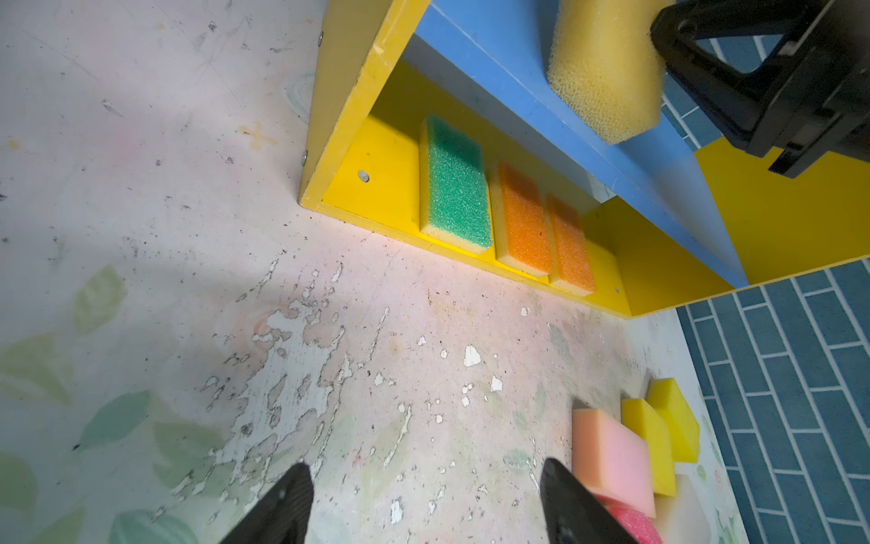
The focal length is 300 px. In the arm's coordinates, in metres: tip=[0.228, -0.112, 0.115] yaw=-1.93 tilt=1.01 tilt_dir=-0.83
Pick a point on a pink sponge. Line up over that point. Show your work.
Pink sponge: at (611, 454)
Spot straight below the gripper: (306, 456)
Offset right in the picture ~ 0.290 m
Offset up in the picture ~ -0.010 m
Picture right, in the arm's axes = (cos(yaw), sin(yaw)) = (cos(-1.93), sin(-1.93)) = (-0.352, -0.936)
Picture up, in the arm's axes = (-sin(yaw), cos(yaw)) = (0.936, -0.352)
Move = offset right * picture right + offset up * picture up = 0.290 * (-0.352, -0.936) + (-0.010) * (0.936, -0.352) = (-0.111, -0.268) m
Target = tip + move = (0.228, -0.112) + (-0.111, -0.268) = (0.117, -0.380) m
Length of the move = sqrt((-0.111)**2 + (-0.268)**2) = 0.290 m
Lined up to begin with (within 0.02 m)? 0.290 >= 0.02, so no
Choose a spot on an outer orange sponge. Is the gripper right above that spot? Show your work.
Outer orange sponge: at (518, 208)
Spot straight below the gripper: (306, 456)
Offset right in the picture ~ 0.181 m
Offset up in the picture ~ 0.216 m
Picture right, in the arm's axes = (cos(yaw), sin(yaw)) = (cos(-1.93), sin(-1.93)) = (-0.352, -0.936)
Picture up, in the arm's axes = (-sin(yaw), cos(yaw)) = (0.936, -0.352)
Move = offset right * picture right + offset up * picture up = 0.181 * (-0.352, -0.936) + 0.216 * (0.936, -0.352) = (0.138, -0.245) m
Target = tip + move = (0.228, -0.112) + (0.138, -0.245) = (0.366, -0.357) m
Length of the move = sqrt(0.138**2 + (-0.245)**2) = 0.281 m
Lined up (within 0.02 m)? 0.281 >= 0.02, so no
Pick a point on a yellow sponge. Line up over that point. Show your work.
Yellow sponge: at (605, 72)
Spot straight below the gripper: (306, 456)
Offset right in the picture ~ 0.071 m
Offset up in the picture ~ 0.166 m
Picture right, in the arm's axes = (cos(yaw), sin(yaw)) = (cos(-1.93), sin(-1.93)) = (-0.352, -0.936)
Picture up, in the arm's axes = (-sin(yaw), cos(yaw)) = (0.936, -0.352)
Move = offset right * picture right + offset up * picture up = 0.071 * (-0.352, -0.936) + 0.166 * (0.936, -0.352) = (0.130, -0.125) m
Target = tip + move = (0.228, -0.112) + (0.130, -0.125) = (0.358, -0.237) m
Length of the move = sqrt(0.130**2 + (-0.125)**2) = 0.180 m
Lined up to begin with (within 0.02 m)? 0.180 >= 0.02, so no
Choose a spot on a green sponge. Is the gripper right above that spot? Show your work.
Green sponge: at (454, 197)
Spot straight below the gripper: (306, 456)
Offset right in the picture ~ 0.091 m
Offset up in the picture ~ 0.190 m
Picture right, in the arm's axes = (cos(yaw), sin(yaw)) = (cos(-1.93), sin(-1.93)) = (-0.352, -0.936)
Picture up, in the arm's axes = (-sin(yaw), cos(yaw)) = (0.936, -0.352)
Move = offset right * picture right + offset up * picture up = 0.091 * (-0.352, -0.936) + 0.190 * (0.936, -0.352) = (0.146, -0.152) m
Target = tip + move = (0.228, -0.112) + (0.146, -0.152) = (0.374, -0.264) m
Length of the move = sqrt(0.146**2 + (-0.152)**2) = 0.211 m
Lined up (within 0.02 m)? 0.211 >= 0.02, so no
